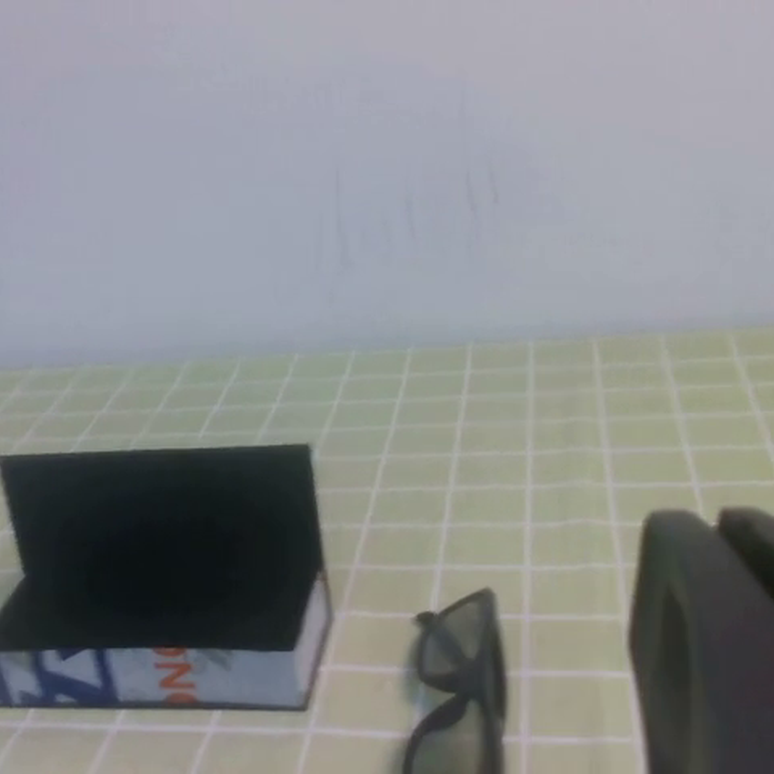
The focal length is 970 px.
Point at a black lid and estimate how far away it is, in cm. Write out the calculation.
Pixel: (157, 547)
Opposite edges: (18, 547), (320, 547)
Apparent span = 320 − 18 = 302 px
Real span ≈ 15.7 cm
Distance from the camera = focal length × real span / apparent span = 970 × 15.7 / 302 = 50.4 cm
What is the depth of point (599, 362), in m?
0.739
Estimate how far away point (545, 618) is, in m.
0.490
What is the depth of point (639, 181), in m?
0.730
